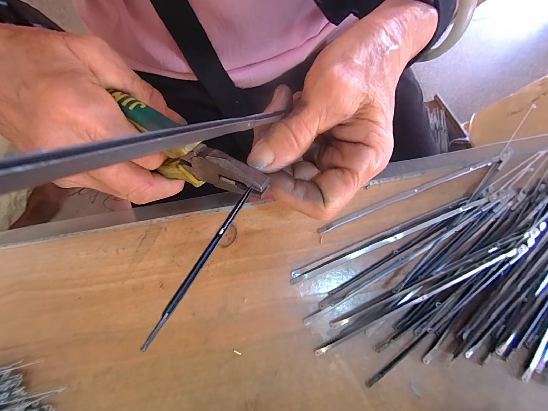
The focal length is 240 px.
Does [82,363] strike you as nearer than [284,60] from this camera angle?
Yes

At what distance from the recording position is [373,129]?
126 mm

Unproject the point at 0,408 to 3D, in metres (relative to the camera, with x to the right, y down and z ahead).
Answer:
(-0.188, 0.140, 0.166)

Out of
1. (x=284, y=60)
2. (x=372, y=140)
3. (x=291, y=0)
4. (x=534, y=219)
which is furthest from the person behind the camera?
(x=284, y=60)

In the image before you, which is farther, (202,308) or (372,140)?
(202,308)

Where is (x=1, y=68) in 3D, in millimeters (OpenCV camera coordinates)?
(-138, -69, 122)

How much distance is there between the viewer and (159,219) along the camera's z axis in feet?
0.673

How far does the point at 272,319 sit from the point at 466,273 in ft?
0.520

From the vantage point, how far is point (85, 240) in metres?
0.201

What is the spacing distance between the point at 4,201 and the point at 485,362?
0.498 meters

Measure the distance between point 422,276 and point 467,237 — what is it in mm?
53

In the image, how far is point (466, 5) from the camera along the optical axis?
163 mm

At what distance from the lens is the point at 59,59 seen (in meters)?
0.121

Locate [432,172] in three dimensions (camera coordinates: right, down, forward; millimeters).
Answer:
(144, -30, 219)

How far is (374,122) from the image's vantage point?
0.126m

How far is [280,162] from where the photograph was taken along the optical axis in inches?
5.29

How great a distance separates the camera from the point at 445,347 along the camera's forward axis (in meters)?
0.188

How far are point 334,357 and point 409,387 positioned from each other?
0.061 meters

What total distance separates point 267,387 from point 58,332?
0.543 feet

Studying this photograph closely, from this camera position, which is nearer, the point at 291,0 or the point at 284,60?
the point at 291,0

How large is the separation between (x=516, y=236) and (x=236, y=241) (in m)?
0.229

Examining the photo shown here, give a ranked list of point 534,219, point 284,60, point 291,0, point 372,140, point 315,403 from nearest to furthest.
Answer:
point 372,140
point 315,403
point 534,219
point 291,0
point 284,60

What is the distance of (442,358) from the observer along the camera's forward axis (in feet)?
0.611
